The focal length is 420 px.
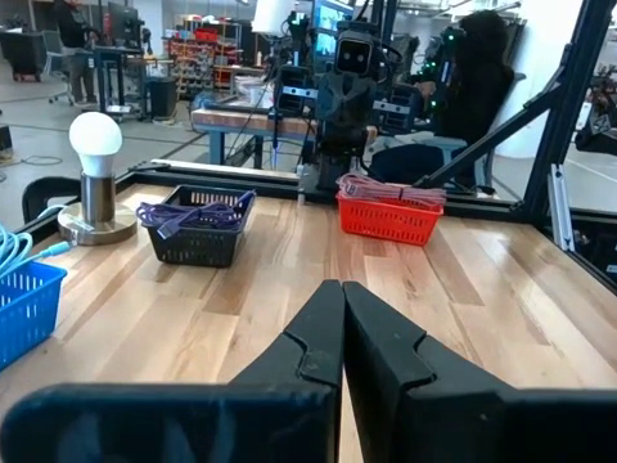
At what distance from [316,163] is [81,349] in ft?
1.868

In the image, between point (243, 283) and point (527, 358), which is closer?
point (527, 358)

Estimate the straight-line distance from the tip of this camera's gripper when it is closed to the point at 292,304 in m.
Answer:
0.335

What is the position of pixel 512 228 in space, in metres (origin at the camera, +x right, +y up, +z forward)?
(0.358, 0.006, 0.735)

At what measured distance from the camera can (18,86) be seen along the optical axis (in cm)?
476.9

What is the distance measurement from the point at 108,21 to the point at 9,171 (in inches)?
81.54

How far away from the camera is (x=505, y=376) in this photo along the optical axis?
14.25 inches

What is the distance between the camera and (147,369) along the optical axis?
32.5 centimetres

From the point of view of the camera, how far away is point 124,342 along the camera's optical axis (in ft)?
1.155

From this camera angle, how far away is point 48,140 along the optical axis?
3891 millimetres

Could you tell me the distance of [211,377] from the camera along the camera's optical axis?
0.325m

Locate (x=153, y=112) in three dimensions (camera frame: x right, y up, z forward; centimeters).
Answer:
(-171.5, 131.4, 457.4)

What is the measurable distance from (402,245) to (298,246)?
15.8 cm

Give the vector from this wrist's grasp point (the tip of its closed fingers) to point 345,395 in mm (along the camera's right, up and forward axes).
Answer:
(20, -107, 212)

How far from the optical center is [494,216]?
76.5 cm

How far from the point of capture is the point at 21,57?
4459mm

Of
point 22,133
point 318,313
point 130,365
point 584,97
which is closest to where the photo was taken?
point 318,313

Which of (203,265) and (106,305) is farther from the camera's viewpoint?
(203,265)

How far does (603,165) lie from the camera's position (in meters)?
3.810

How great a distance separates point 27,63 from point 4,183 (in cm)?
231.2

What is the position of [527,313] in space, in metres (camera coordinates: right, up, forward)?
(0.245, -0.091, 0.466)

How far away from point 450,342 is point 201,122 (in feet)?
5.426

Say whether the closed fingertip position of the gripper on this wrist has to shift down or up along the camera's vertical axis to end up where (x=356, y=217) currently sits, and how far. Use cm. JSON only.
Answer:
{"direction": "up", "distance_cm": 4.0}

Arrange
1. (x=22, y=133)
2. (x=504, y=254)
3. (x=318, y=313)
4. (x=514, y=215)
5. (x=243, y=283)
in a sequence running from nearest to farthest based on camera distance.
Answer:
(x=318, y=313) < (x=243, y=283) < (x=504, y=254) < (x=514, y=215) < (x=22, y=133)

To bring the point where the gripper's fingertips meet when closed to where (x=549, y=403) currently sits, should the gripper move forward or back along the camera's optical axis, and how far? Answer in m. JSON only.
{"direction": "back", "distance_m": 0.074}

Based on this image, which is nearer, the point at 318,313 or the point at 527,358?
the point at 318,313

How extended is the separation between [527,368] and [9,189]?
3.376 metres
